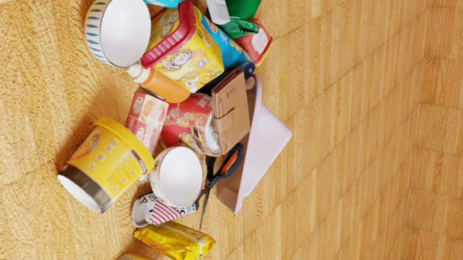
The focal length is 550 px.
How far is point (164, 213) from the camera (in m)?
1.048
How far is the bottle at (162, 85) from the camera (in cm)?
98.1
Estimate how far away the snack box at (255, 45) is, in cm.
120.6
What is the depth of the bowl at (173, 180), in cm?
103.2
